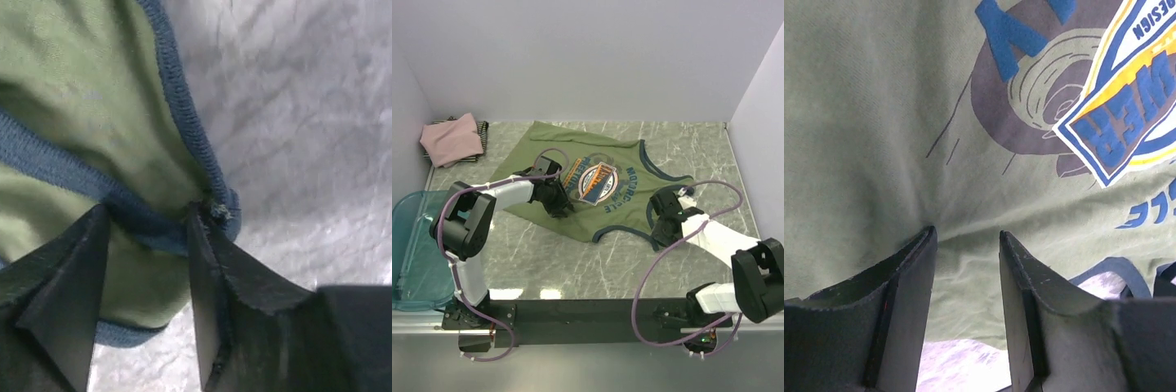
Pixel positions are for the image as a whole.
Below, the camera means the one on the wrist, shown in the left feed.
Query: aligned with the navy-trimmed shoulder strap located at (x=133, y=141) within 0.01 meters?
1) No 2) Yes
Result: 1) No
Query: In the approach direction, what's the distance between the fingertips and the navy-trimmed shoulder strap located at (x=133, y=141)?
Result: 1.1 centimeters
